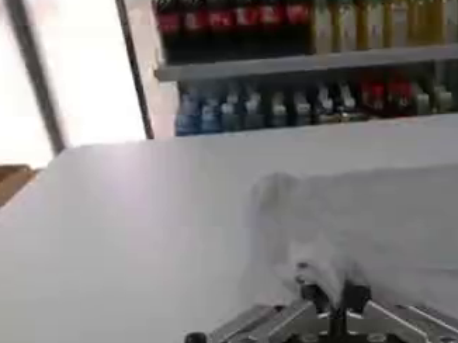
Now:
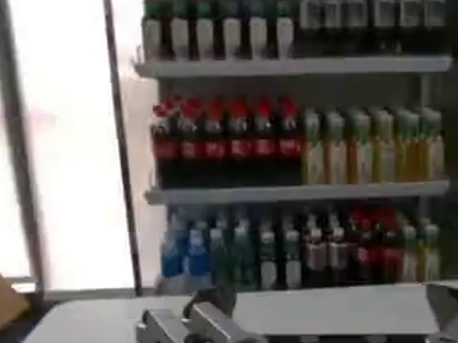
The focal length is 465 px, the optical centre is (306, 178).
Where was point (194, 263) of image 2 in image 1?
hidden
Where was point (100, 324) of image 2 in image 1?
[110, 161]
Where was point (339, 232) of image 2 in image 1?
[350, 103]
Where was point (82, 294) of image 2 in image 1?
hidden
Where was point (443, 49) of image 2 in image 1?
out of view
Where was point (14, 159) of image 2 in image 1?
[22, 50]
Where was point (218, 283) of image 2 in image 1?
hidden
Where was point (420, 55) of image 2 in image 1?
out of view
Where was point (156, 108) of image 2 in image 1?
out of view
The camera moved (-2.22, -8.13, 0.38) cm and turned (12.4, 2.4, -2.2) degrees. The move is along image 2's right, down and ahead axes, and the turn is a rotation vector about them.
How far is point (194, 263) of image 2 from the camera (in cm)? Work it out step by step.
Match in image 1: hidden, so can't triangulate
Depth: about 136.3 cm
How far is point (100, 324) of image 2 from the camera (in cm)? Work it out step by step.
Match in image 1: (110, 161)
Lens distortion: small
Without the rotation = (110, 161) rotated by (-12.4, -2.4, 2.2) degrees = (82, 255)
Shift in y = 255 - 324 = -69 px
Pixels from centre = 255 - 178 = 77 px
Depth = (focal length * move down - pixels from centre * move ahead) / shift = (465 * (-8.13) - 77 * 0.38) / (-69) = (-3780.45 - 29.26) / (-69) = -3809.71 / (-69) = 55.2 cm
